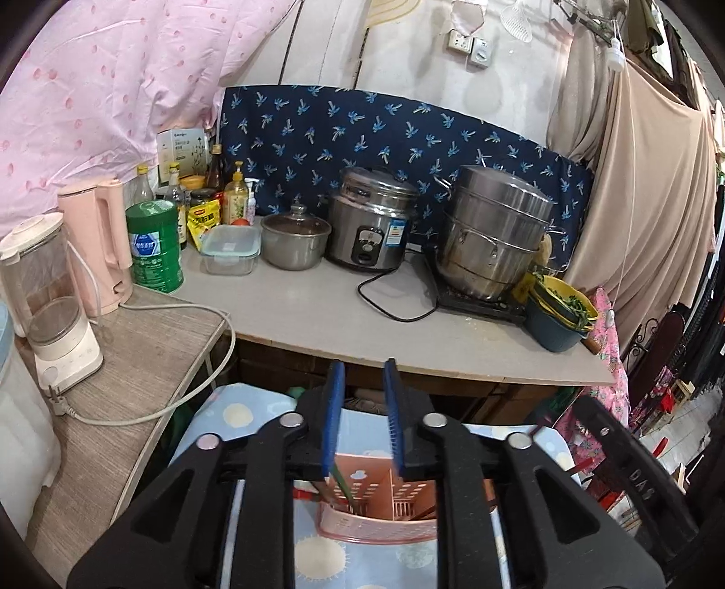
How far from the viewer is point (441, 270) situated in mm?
736

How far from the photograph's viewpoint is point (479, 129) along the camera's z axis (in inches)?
30.26

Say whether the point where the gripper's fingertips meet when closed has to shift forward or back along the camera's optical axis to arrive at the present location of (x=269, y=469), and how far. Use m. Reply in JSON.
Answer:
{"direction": "back", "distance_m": 0.073}

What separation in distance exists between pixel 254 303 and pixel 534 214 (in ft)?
2.20

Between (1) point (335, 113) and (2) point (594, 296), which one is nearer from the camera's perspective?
(1) point (335, 113)

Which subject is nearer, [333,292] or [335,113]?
[333,292]

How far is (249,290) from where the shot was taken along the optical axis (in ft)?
1.93

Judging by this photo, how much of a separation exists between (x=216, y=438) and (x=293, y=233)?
62.5cm

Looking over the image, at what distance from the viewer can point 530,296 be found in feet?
2.24

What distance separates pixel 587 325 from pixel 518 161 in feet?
2.02

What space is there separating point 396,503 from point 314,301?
1.441 ft

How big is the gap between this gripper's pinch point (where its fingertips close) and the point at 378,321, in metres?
0.47

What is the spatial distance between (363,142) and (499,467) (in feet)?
3.09

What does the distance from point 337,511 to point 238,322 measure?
0.41m

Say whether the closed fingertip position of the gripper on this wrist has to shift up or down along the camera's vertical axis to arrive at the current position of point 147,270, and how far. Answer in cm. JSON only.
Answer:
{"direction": "up", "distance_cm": 8.2}

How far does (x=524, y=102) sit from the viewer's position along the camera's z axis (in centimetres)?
78.5

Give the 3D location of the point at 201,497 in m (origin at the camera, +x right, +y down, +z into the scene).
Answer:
(-0.038, 0.048, 0.045)

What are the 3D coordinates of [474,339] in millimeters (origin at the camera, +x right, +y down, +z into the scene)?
(263, 107, 618)

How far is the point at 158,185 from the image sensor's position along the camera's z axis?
2.114ft

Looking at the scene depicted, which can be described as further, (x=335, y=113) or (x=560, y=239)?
(x=560, y=239)

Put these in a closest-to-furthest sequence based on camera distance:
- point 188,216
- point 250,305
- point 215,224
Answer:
point 250,305, point 188,216, point 215,224

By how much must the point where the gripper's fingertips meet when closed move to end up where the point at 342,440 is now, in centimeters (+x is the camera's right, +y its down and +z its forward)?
(-3.1, 18.5, 24.5)

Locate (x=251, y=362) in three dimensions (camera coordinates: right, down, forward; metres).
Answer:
(-0.281, 0.173, 0.645)

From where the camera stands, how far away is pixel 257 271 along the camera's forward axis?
0.67 m

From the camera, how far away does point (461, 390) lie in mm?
686

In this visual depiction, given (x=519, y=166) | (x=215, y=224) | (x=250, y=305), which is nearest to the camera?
(x=250, y=305)

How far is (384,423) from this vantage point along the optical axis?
1.363 feet
